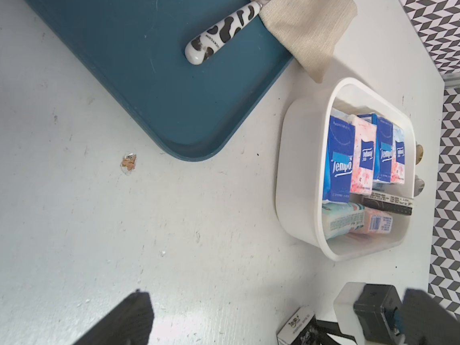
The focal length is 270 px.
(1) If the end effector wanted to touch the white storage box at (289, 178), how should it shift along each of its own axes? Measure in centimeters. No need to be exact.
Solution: Move 3 cm right, 6 cm down and 16 cm forward.
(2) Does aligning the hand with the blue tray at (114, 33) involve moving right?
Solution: no
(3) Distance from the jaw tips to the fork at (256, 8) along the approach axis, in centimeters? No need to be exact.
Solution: 20 cm forward.
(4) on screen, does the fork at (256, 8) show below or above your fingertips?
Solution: In the shot, the fork at (256, 8) is above the fingertips.
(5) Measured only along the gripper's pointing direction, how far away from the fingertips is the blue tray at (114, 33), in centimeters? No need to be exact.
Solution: Around 12 cm to go.
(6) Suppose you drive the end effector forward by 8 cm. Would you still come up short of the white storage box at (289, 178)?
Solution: yes
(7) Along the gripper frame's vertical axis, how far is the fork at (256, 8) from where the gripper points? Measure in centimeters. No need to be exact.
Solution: For the arm to point straight at the fork at (256, 8), its up/down shift in the end effector's frame is 8 cm up.
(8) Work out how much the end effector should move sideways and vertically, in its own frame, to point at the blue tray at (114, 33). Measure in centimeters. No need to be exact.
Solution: The in-plane displacement from the gripper axis to the blue tray at (114, 33) amounts to 9 cm left and 7 cm up.
